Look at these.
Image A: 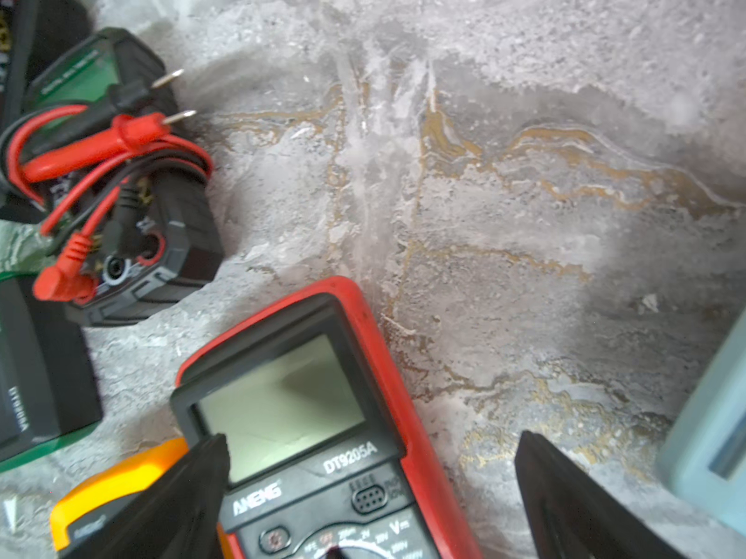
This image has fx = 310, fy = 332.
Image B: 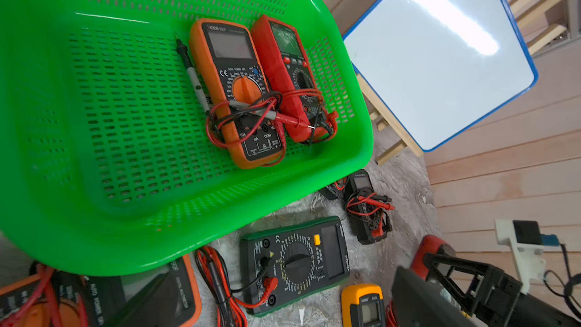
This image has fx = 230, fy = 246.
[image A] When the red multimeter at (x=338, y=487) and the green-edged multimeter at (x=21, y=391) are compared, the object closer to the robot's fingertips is the red multimeter.
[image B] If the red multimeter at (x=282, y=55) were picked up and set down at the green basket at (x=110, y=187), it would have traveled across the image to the left.
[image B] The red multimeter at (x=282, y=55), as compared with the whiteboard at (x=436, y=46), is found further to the left in the image.
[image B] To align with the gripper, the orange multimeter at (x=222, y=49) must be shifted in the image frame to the right.
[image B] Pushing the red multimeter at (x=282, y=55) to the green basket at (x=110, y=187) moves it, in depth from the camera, closer
